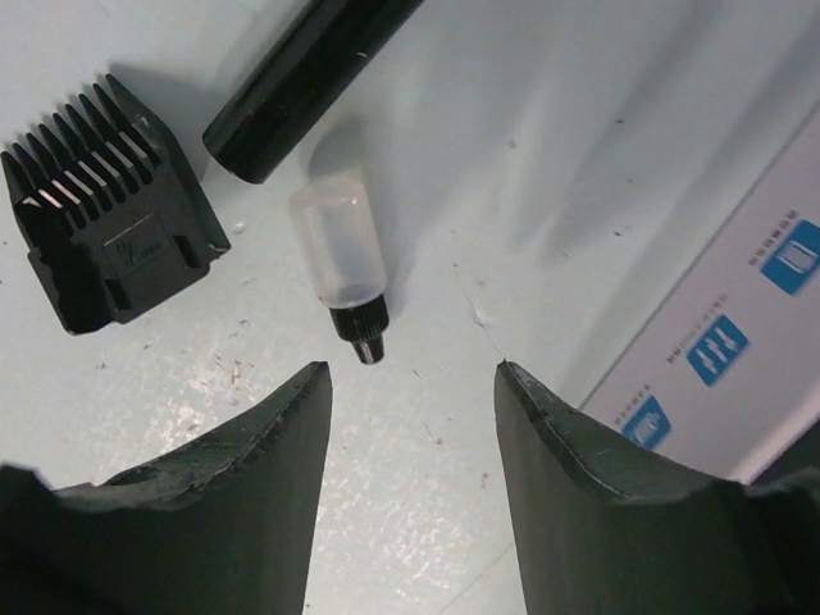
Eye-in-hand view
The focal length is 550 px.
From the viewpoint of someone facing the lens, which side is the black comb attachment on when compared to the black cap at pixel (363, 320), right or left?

right

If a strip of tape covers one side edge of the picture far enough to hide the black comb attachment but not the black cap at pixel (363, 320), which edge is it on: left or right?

left

